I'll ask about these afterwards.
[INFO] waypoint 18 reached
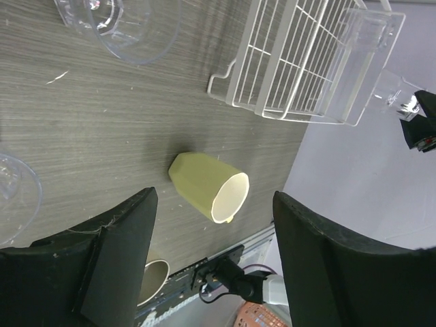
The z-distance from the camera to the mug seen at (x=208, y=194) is 36.2 cm.
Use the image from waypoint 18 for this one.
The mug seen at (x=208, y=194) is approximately 7.7 cm in width.
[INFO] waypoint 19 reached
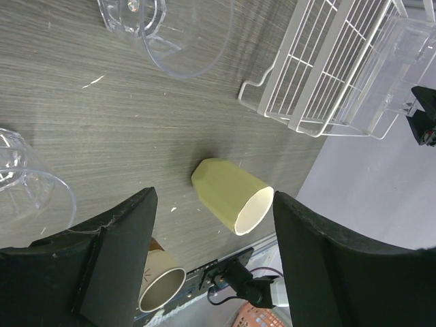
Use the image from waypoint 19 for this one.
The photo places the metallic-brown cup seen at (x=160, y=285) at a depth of 40.2 cm.
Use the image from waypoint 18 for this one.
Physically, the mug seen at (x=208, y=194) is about 12.9 cm in length.
